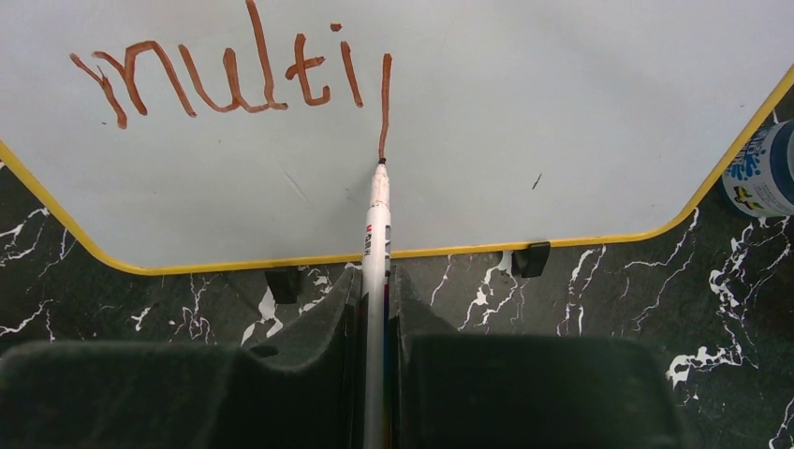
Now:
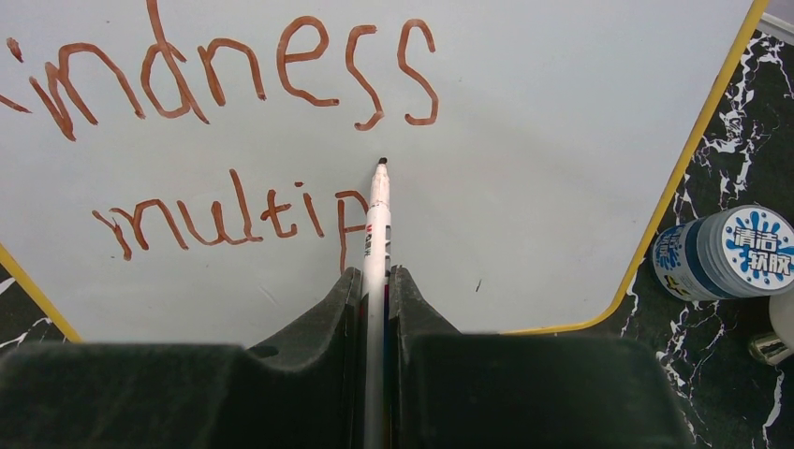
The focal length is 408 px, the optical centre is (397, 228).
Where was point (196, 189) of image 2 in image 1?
[202, 28]
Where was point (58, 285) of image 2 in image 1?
[42, 159]
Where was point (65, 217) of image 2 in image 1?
[35, 62]
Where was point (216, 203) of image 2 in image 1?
[229, 51]
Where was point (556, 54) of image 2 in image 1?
out of view
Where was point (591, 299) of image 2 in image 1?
[660, 205]
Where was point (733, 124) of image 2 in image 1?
out of view
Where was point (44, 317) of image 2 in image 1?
[40, 208]
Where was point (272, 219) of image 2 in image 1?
[299, 78]
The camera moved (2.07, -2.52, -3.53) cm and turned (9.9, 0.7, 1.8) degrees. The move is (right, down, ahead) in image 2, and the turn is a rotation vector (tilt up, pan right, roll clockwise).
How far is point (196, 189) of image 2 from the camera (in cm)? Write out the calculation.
Same point in image 1: (202, 28)
Lens distortion: small
Without the rotation = (202, 28) rotated by (-9.9, -0.7, -1.8) degrees = (204, 114)
Parallax in y = 114 - 189 = -75 px
Pixels from centre = 114 - 228 = -114 px
Depth = (focal length * move down - pixels from centre * move ahead) / parallax = (408 * (-2.52) - (-114) * (-3.53)) / (-75) = (-1028.16 - 402.42) / (-75) = -1430.58 / (-75) = 19.1 cm
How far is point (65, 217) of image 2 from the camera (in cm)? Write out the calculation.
Same point in image 1: (35, 62)
Lens distortion: small
Without the rotation = (35, 62) rotated by (-9.9, -0.7, -1.8) degrees = (41, 149)
Parallax in y = 149 - 217 = -68 px
Pixels from centre = 149 - 228 = -79 px
Depth = (focal length * move down - pixels from centre * move ahead) / parallax = (408 * (-2.52) - (-79) * (-3.53)) / (-68) = (-1028.16 - 278.87) / (-68) = -1307.03 / (-68) = 19.2 cm
